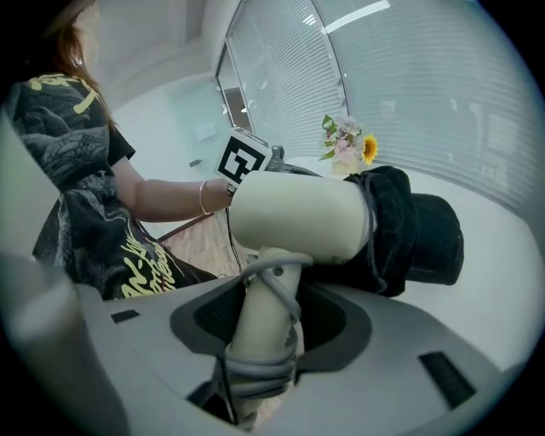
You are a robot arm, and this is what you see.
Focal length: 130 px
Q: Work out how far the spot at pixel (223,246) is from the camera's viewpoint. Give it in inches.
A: 54.7 in
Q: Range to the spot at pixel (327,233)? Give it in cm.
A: 7.0 cm
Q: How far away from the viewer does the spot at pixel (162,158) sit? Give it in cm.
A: 151.0 cm
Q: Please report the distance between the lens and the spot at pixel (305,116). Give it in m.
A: 0.652 m
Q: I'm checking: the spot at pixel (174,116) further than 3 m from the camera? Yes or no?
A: no
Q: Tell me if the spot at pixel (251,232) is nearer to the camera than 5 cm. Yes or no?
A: no
